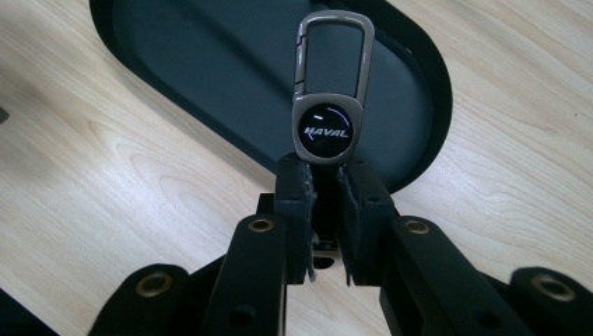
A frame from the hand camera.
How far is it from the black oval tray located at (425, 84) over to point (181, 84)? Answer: About 20.2 centimetres
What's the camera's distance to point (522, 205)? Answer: About 24.6 centimetres
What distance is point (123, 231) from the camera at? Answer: About 23.8 centimetres
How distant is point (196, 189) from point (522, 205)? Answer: About 26.4 centimetres
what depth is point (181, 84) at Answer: About 24.9 centimetres
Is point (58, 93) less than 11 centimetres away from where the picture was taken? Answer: No
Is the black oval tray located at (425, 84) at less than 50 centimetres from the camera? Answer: Yes
